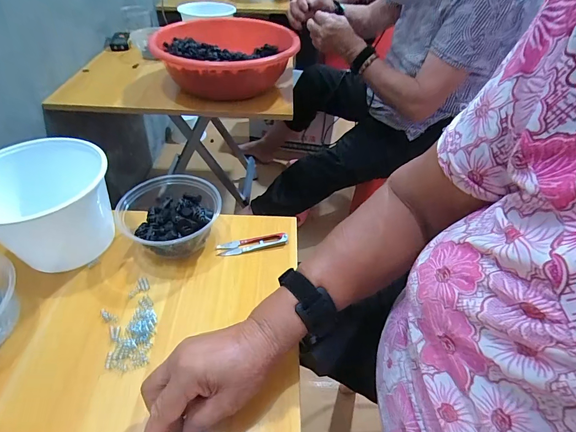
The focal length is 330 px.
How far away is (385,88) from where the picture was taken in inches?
30.77

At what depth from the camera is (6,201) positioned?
35.4 centimetres

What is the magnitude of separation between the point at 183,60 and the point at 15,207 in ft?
1.476

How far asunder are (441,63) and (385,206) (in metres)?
0.588

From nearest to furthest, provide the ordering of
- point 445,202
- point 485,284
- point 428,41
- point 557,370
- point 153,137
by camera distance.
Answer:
point 557,370, point 485,284, point 445,202, point 428,41, point 153,137

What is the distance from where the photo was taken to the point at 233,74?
71.0 cm

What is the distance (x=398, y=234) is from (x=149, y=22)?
1042 mm

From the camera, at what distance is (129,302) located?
1.269 ft

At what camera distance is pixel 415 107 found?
791 mm

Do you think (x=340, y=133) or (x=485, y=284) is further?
(x=340, y=133)

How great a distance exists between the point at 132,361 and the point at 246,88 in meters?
0.638

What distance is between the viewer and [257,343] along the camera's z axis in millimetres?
292

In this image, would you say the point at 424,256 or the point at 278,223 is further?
the point at 278,223

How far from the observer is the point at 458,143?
266 mm

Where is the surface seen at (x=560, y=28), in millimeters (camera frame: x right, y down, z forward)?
(152, -104, 202)

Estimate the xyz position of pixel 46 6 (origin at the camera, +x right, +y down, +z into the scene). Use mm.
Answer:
(-592, -509, 802)

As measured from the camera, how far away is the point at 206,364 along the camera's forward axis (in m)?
0.268

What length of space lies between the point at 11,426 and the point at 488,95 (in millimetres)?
496

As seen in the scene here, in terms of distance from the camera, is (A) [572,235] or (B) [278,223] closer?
(A) [572,235]

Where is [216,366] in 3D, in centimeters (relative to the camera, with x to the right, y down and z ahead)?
(-6.1, 12.8, 26.9)

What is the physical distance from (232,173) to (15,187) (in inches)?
40.39

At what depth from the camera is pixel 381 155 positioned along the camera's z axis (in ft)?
3.051

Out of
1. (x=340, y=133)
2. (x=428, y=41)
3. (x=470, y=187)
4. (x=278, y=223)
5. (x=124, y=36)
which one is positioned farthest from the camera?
(x=340, y=133)
